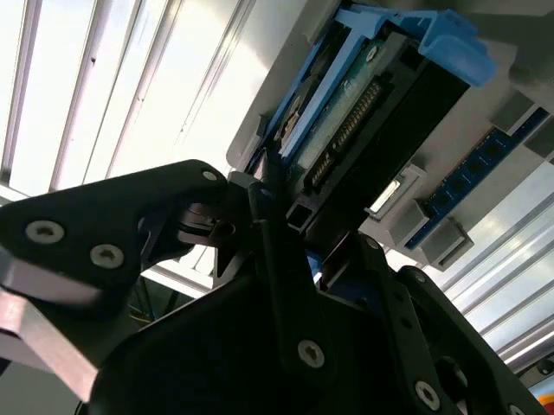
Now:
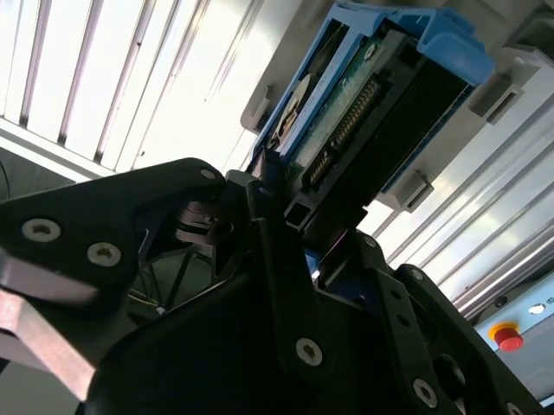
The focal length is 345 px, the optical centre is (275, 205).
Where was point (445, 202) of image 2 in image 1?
[484, 252]
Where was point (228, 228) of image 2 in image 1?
moved
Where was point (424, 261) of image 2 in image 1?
hidden
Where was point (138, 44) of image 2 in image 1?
[93, 60]
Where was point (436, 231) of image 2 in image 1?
[471, 284]
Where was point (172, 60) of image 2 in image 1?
[137, 80]
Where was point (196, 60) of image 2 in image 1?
[167, 81]
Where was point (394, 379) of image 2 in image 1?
on the gripper
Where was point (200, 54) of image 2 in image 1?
[172, 72]
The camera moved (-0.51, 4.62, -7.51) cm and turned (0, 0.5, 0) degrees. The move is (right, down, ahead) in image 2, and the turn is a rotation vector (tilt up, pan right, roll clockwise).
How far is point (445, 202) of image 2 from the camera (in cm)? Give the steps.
Same point in image 1: (484, 252)
Lens distortion: small
With the camera's turn undone = (484, 252) rotated by (0, -0.5, 0) degrees = (480, 252)
Shift in y = 252 − 202 = 50 px
Pixels from centre = 252 − 205 = 47 px
Depth = (focal length × move down − pixels from centre × move ahead) ÷ shift = (345 × 4.62 − 47 × (-7.51)) ÷ 50 = (1593.9 − (-352.97)) ÷ 50 = 1946.87 ÷ 50 = 38.9 cm
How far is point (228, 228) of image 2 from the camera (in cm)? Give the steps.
Same point in image 1: it moved, so can't triangulate
Depth by eye ≈ 11.3 cm
